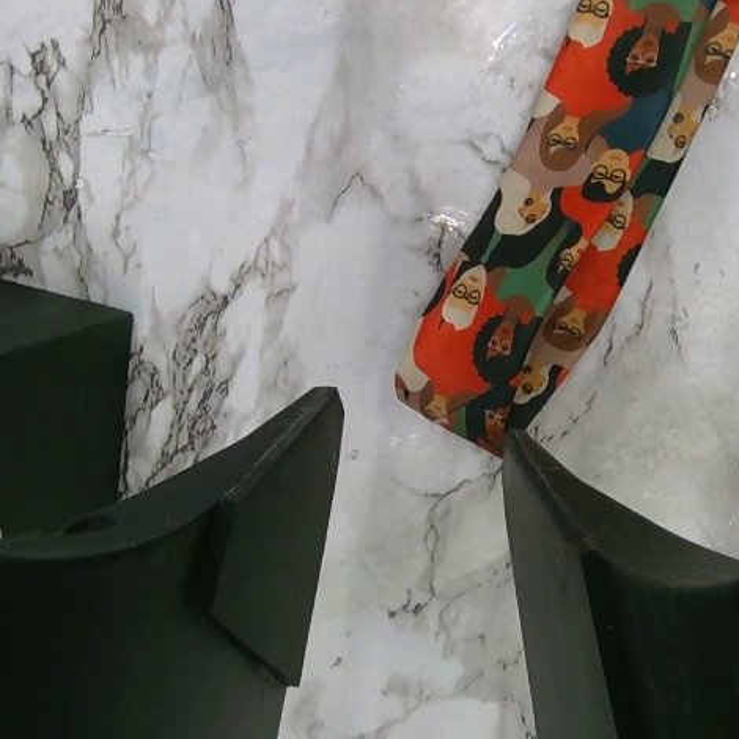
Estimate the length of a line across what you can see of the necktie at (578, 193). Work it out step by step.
Physical size ≈ 4.3 cm
Opposite edges: (513, 160), (648, 228)
Size in pixels = √((648 − 513)² + (228 − 160)²) = 151 px
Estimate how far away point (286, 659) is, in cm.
11.4
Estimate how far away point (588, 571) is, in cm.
7.3
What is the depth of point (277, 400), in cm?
21.4
